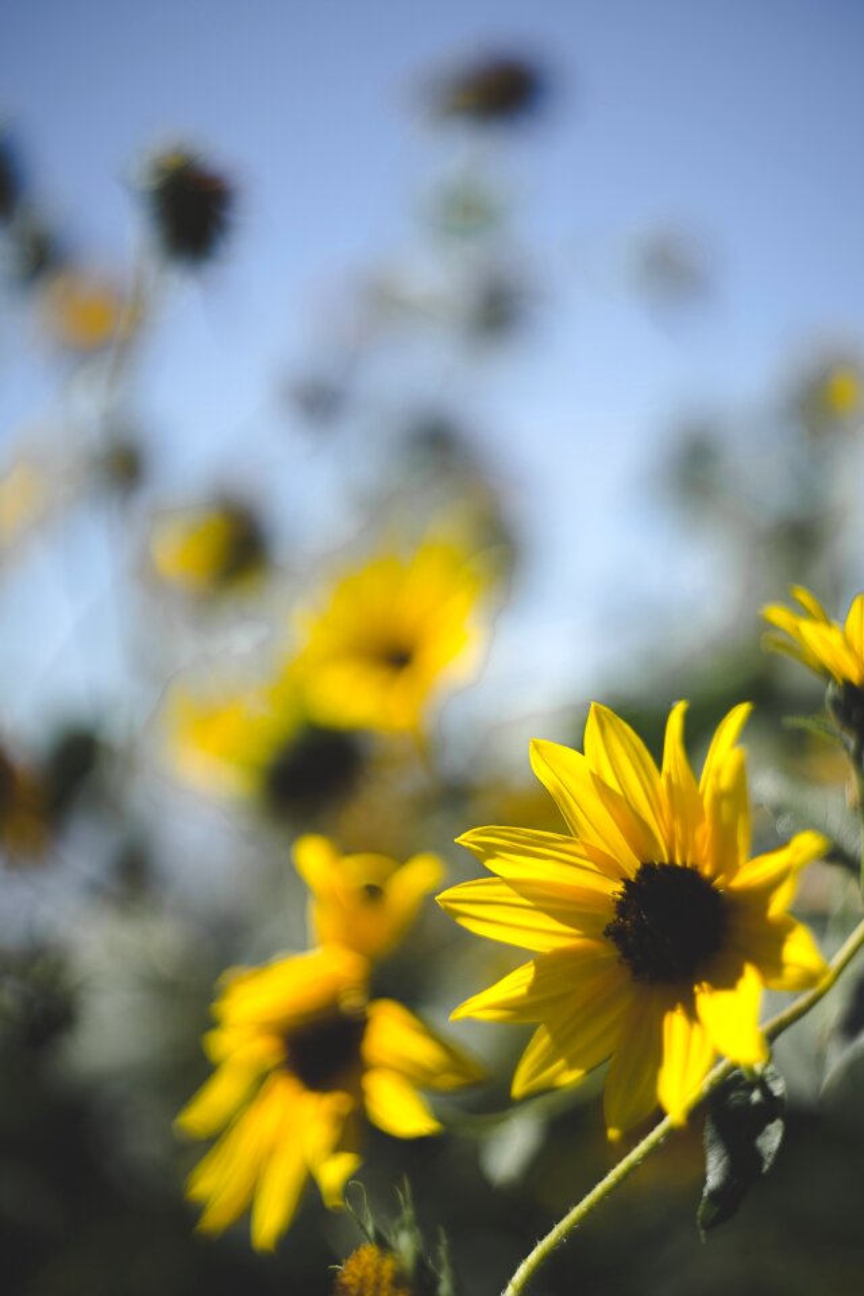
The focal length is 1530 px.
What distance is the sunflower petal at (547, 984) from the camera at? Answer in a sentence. The picture puts the sunflower petal at (547, 984) at a depth of 0.276 m.
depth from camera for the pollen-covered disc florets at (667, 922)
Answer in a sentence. The estimated depth of the pollen-covered disc florets at (667, 922) from the camera is 0.277 m.
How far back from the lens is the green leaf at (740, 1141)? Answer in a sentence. The distance from the camera to the green leaf at (740, 1141) comes out to 0.256 m.
